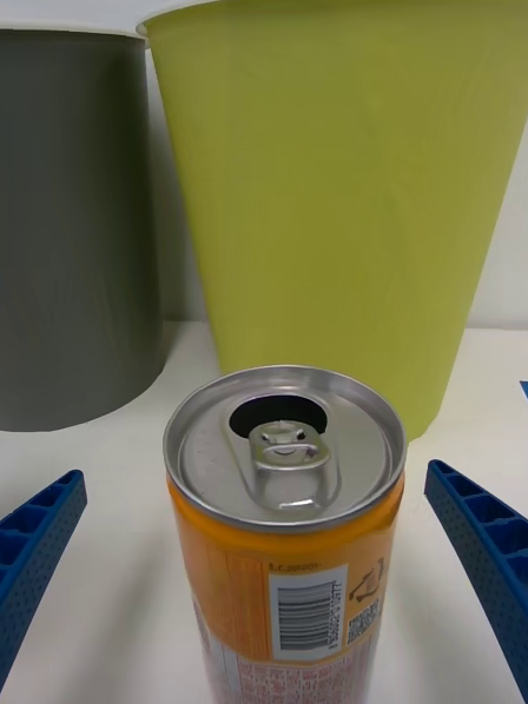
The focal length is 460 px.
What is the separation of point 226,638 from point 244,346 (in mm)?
174

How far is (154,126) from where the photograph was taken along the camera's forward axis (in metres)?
0.347

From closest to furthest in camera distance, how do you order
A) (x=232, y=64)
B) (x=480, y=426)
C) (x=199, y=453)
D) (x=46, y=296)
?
(x=199, y=453)
(x=232, y=64)
(x=46, y=296)
(x=480, y=426)

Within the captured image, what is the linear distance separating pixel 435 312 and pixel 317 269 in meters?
0.071

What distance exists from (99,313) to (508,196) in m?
0.322

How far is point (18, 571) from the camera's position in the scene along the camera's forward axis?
0.328ft

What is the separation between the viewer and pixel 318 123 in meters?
0.177

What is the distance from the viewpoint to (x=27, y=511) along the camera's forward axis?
0.405 feet

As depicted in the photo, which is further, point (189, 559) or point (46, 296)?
point (46, 296)

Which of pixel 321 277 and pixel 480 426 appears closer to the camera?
pixel 321 277

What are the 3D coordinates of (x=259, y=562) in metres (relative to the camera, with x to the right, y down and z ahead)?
(-0.001, 0.038, 0.083)

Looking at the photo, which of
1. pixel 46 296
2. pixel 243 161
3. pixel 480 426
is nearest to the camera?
pixel 243 161

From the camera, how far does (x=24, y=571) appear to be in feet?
0.334

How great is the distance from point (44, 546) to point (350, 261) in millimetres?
163

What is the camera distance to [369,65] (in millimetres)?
163

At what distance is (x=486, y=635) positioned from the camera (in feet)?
0.622

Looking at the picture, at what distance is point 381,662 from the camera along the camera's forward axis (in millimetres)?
182

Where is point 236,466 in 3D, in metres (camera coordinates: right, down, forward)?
(-0.006, 0.023, 0.093)

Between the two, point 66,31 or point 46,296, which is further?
point 46,296

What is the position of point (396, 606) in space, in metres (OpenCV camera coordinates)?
(0.057, 0.110, 0.201)

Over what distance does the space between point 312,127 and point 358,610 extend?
0.163 metres

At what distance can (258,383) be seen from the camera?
11.7cm
